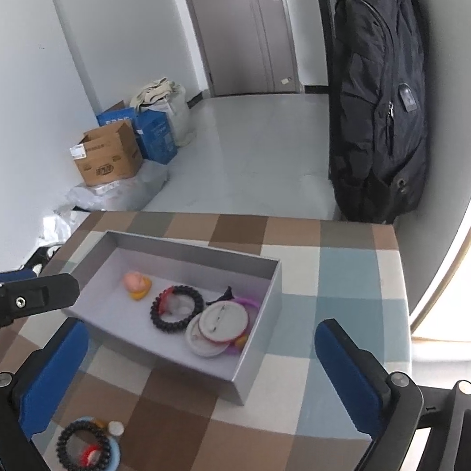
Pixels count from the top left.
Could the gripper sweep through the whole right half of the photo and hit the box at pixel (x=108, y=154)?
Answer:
No.
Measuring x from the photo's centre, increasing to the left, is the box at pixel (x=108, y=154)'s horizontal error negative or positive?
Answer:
Positive.
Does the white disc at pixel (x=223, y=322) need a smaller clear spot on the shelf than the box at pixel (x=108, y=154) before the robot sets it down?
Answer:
Yes.
